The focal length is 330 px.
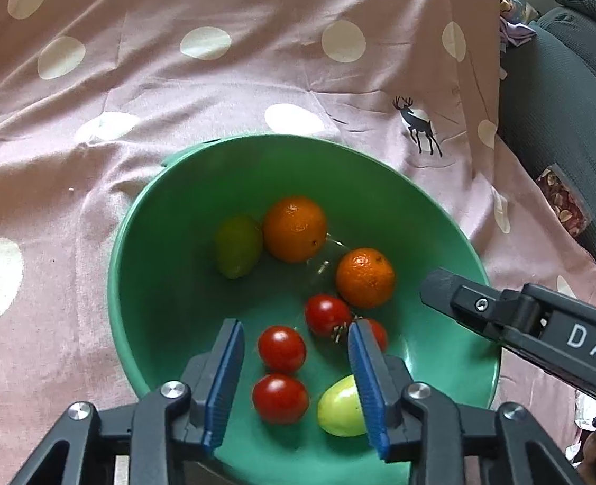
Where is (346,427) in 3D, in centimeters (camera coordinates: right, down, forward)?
(2.5, 9.7, 15.0)

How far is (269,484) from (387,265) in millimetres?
162

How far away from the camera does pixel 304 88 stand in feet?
1.313

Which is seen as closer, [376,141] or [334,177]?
[334,177]

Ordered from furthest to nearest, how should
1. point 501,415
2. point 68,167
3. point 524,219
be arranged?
1. point 524,219
2. point 68,167
3. point 501,415

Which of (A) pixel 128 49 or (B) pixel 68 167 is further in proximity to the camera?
(A) pixel 128 49

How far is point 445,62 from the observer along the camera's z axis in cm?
41.9

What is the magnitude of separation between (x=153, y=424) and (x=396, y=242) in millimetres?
201

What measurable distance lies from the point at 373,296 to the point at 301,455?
111 mm

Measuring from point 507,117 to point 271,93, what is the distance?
1.491 ft

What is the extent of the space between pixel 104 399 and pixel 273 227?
148 millimetres

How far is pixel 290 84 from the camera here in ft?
1.298

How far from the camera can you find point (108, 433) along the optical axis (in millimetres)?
61

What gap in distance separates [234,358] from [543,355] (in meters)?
0.097

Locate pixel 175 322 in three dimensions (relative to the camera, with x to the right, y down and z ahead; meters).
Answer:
(-0.070, 0.045, 0.172)

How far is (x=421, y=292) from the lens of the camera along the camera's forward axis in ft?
0.466

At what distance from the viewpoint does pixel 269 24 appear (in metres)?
0.394

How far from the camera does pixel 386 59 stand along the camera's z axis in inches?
16.36

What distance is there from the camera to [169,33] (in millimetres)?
345

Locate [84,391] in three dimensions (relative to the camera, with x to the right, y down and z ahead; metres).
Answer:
(-0.117, 0.080, 0.135)

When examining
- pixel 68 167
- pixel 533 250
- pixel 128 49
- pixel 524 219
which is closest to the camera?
pixel 68 167

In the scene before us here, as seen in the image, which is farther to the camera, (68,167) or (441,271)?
(68,167)

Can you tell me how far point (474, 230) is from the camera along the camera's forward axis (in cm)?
32.1
